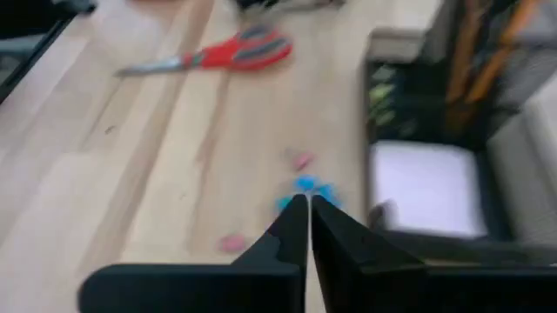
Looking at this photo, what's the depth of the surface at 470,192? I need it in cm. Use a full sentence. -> Seen from the camera, the surface at 470,192 lies at a depth of 20.1 centimetres.
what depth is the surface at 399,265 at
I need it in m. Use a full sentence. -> The estimated depth of the surface at 399,265 from the camera is 0.056 metres.
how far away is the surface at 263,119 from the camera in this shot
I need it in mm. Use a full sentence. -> From the viewpoint of this photo, the surface at 263,119 is 263 millimetres away.
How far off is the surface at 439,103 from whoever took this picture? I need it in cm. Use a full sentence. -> Seen from the camera, the surface at 439,103 lies at a depth of 22.4 centimetres.
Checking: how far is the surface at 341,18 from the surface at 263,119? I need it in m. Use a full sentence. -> The direct distance between the surface at 341,18 and the surface at 263,119 works out to 0.186 metres.
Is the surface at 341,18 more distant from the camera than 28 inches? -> no
